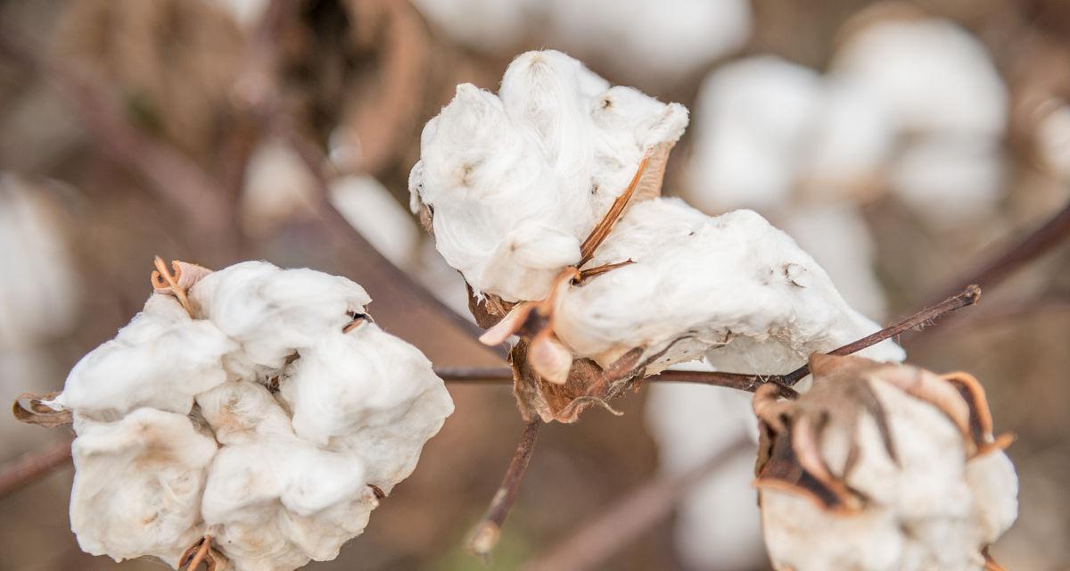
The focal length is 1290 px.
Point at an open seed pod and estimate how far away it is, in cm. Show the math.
Location: (606, 244)
Endpoints: (427, 133), (898, 356)
Size in pixels = sqrt((898 - 427)^2 + (356 - 133)^2) = 521 px
Real size ≈ 9.1 cm
Depth = focal length * real size / size in pixels = 1290 * 9.1 / 521 = 22.5 cm
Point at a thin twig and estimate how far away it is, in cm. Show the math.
Location: (895, 329)
Endpoints: (777, 380), (979, 291)
Size in pixels = sqrt((979 - 777)^2 + (380 - 291)^2) = 221 px
Real size ≈ 3.8 cm
Depth = focal length * real size / size in pixels = 1290 * 3.8 / 221 = 22.2 cm
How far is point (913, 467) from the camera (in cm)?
20.1
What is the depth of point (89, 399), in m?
0.21
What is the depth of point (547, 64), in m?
0.24
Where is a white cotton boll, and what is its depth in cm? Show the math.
Location: (705, 294)
Endpoints: (561, 294), (901, 352)
Size in pixels = sqrt((901 - 561)^2 + (352 - 294)^2) = 345 px
Real size ≈ 5.9 cm
Depth = focal length * real size / size in pixels = 1290 * 5.9 / 345 = 22.1 cm
